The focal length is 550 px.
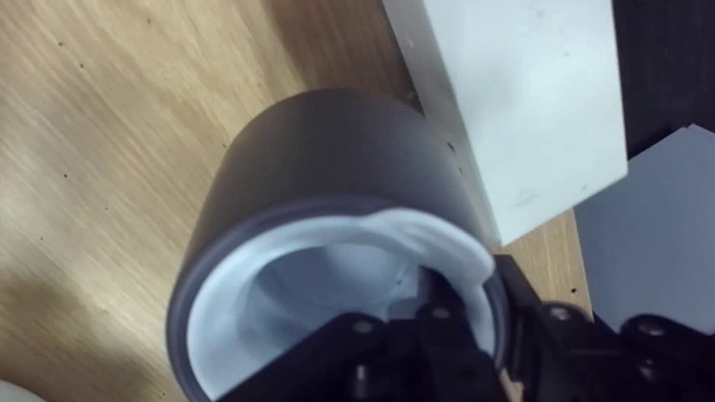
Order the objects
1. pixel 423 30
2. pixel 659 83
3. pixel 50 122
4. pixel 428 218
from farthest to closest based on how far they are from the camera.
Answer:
pixel 659 83, pixel 50 122, pixel 423 30, pixel 428 218

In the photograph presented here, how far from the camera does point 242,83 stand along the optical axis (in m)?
0.252

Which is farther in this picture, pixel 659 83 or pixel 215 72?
pixel 659 83

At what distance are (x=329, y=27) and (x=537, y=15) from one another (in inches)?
3.59

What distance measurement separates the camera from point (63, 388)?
0.304m

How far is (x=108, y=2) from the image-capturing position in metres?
0.221

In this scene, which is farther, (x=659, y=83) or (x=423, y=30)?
(x=659, y=83)

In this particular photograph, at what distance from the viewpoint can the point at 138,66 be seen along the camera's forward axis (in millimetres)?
235

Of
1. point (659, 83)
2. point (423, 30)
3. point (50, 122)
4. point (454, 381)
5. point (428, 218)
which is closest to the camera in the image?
point (454, 381)

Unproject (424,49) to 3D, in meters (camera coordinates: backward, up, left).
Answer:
(-0.227, 0.062, -0.028)

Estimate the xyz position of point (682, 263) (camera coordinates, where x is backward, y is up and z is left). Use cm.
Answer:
(-123.1, -14.5, -74.9)

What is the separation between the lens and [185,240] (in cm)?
28.3

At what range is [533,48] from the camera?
222mm

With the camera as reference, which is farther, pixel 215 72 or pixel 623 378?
pixel 215 72

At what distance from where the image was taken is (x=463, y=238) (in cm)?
13.5

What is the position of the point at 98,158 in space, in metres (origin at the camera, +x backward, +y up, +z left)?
(-0.248, 0.019, 0.115)

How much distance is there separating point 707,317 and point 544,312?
4.027 feet

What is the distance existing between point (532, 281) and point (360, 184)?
0.961 ft

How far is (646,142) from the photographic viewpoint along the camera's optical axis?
151.5 centimetres

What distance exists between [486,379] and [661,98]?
159.7 centimetres

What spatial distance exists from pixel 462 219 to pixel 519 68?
0.111 metres

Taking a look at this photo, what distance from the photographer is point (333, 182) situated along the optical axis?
131 millimetres

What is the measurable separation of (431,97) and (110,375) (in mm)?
234
